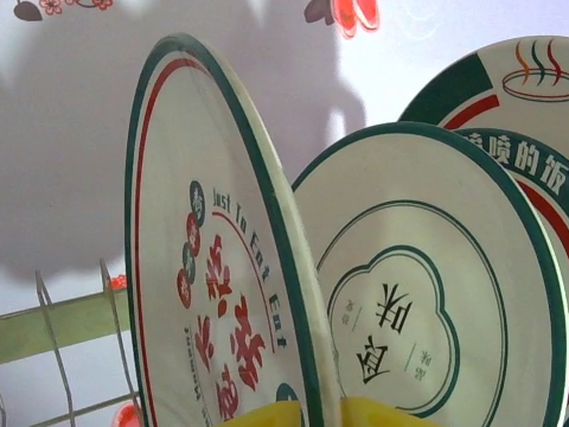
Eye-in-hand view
the red-patterned plate @ (203, 287) range from camera: 17 centimeters
the surface at (18, 273) distance to camera: 35 centimeters
the cloud motif @ (428, 299) z distance from camera: 18 centimeters
more distant: the surface at (0, 387) or the surface at (443, 50): the surface at (443, 50)
the surface at (394, 19) vs the surface at (229, 408) farther: the surface at (394, 19)
farther from camera (the surface at (139, 174) vs the surface at (517, 20)): the surface at (517, 20)
measured distance the cloud motif @ (428, 299) to the red-patterned plate @ (203, 287): 9 centimeters
